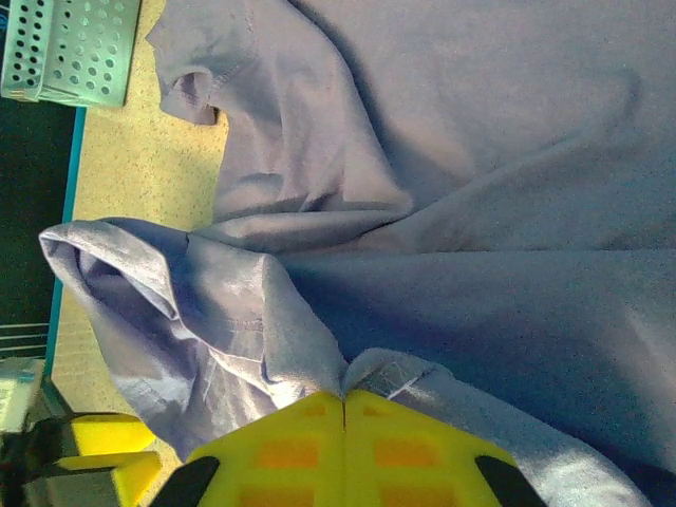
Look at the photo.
Tell me the distance between point x=55, y=407 and point x=359, y=74. [mm] Just the number.

636

Tell me the distance between point x=368, y=448 and point x=179, y=171. [mm] Just the number.

374

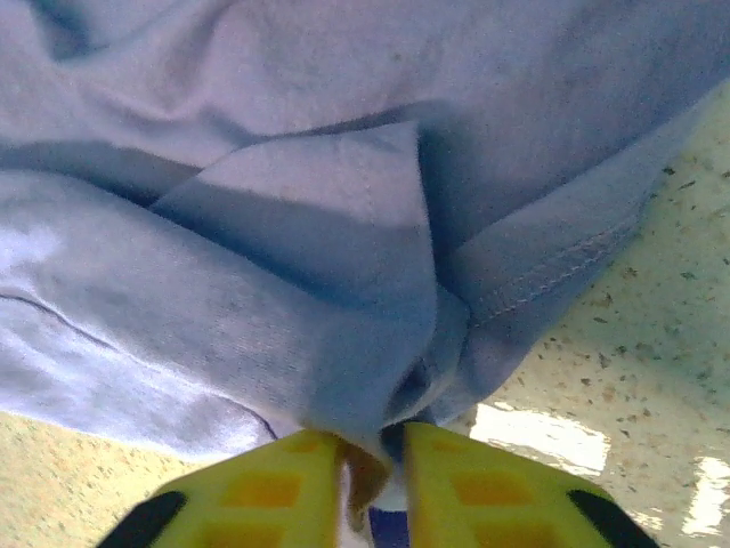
Tell me the distance between point x=356, y=399 and point x=61, y=365. [mm] Just the number.

139

Tell me the distance between point x=321, y=56 and point x=46, y=409. [mm] Just the number.

180

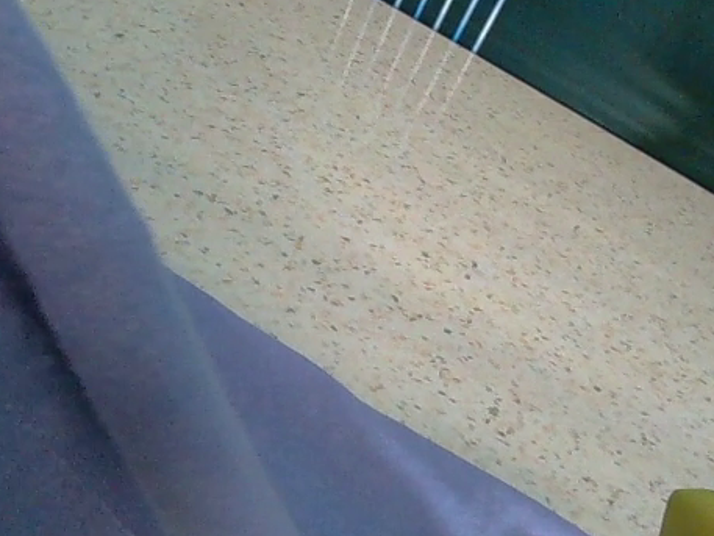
Tell me the distance between point x=639, y=91 and point x=442, y=524. [mm] Just the number.

419

Tell me the distance between point x=186, y=146 and point x=264, y=0. [mm] Just the number.

186

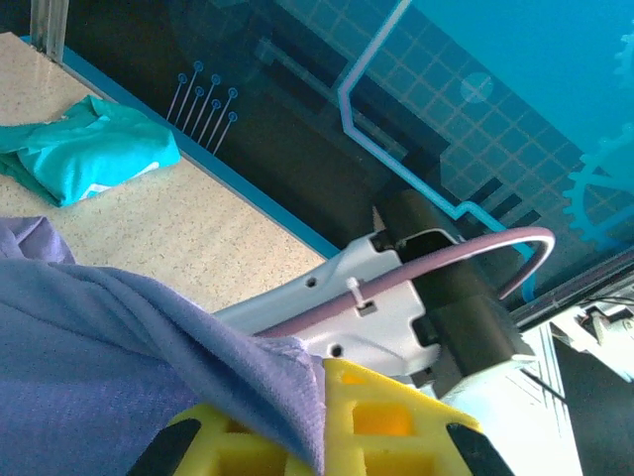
Tell me the distance between point x=459, y=102 and point x=194, y=44. [mm] Just the number.

437

Tell me the distance between point x=452, y=101 and point x=196, y=213. [mm] Just the number.

432

